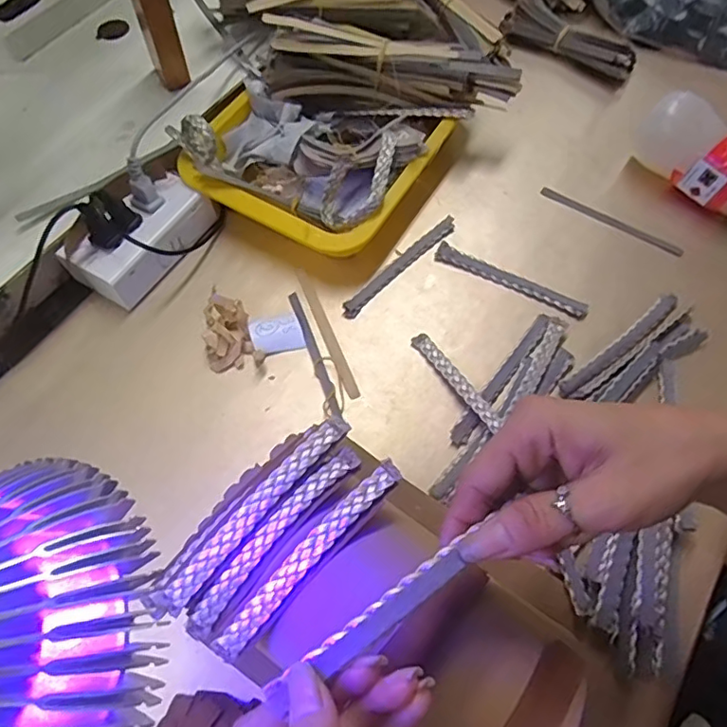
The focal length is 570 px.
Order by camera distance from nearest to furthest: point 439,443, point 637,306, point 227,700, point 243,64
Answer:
point 227,700, point 439,443, point 637,306, point 243,64

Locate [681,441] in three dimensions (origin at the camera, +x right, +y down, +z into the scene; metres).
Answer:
(0.130, 0.032, 0.233)

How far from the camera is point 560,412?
0.240m

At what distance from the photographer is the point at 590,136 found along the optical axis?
1.831 ft

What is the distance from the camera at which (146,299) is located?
49.0 centimetres

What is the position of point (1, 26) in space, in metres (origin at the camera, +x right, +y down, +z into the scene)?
(-0.361, -0.337, 0.569)

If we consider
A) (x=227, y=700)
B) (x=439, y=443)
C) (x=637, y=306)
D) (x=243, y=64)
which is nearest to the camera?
(x=227, y=700)

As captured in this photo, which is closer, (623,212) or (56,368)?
(56,368)

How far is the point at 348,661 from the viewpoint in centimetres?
21.9

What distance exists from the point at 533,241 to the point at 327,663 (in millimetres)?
404

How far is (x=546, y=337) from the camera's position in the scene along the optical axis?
0.453 m

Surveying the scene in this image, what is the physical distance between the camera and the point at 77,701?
0.396ft

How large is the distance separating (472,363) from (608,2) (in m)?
0.458

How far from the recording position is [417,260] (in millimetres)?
503

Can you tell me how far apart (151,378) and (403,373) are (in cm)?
20.2

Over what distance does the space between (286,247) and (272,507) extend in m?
0.286

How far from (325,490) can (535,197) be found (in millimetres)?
367

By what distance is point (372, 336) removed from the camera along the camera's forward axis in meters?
0.470

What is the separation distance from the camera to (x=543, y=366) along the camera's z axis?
442mm

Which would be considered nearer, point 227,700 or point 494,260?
point 227,700

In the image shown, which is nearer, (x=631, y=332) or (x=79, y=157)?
(x=631, y=332)

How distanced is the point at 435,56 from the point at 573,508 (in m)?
0.448

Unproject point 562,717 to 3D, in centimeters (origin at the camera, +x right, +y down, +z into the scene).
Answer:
(9.1, 16.1, 25.9)
